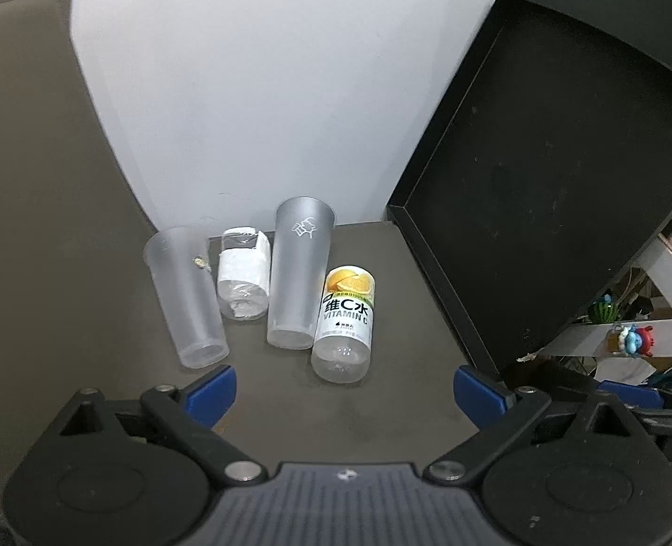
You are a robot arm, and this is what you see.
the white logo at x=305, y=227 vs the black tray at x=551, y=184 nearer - The black tray.
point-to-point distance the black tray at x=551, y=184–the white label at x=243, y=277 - 36.5 cm.
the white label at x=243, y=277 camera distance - 38.0 cm.
